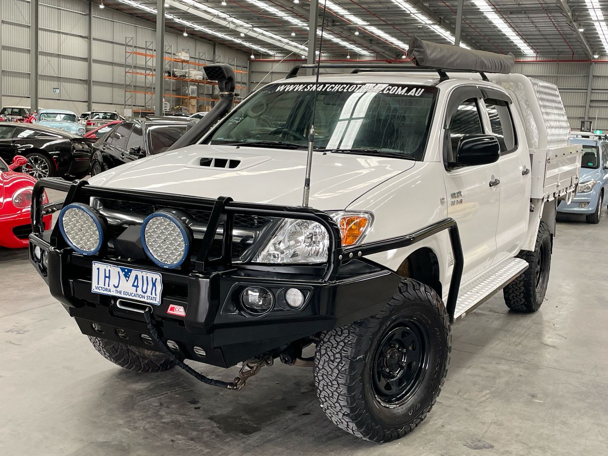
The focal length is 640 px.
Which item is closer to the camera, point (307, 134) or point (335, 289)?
point (335, 289)

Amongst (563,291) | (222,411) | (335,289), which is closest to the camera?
(335,289)

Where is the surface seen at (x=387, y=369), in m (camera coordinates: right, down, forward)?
(0.40, 0.67, 3.06)

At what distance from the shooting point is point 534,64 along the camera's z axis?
3822 centimetres

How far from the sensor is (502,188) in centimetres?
419

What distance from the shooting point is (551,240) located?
18.6 feet

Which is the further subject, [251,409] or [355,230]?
[251,409]

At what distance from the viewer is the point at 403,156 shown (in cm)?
336

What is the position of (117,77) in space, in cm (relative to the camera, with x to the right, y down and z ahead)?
(-1058, -855, 3647)

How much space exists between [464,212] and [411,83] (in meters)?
0.83

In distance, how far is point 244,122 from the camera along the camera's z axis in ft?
13.3

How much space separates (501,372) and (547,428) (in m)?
0.81

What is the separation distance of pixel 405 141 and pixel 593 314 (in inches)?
126

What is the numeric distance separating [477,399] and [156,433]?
176 centimetres

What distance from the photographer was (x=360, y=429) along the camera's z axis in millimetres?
2875

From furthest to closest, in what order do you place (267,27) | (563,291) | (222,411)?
1. (267,27)
2. (563,291)
3. (222,411)

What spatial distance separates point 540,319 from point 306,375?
244 centimetres

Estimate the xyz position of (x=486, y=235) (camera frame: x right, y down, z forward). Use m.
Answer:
(1.14, 0.05, 4.00)

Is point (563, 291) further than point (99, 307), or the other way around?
point (563, 291)

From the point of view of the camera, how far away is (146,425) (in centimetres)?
316

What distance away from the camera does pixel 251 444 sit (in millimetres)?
3000

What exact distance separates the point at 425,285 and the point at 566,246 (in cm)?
706

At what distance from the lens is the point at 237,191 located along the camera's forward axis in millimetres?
2811
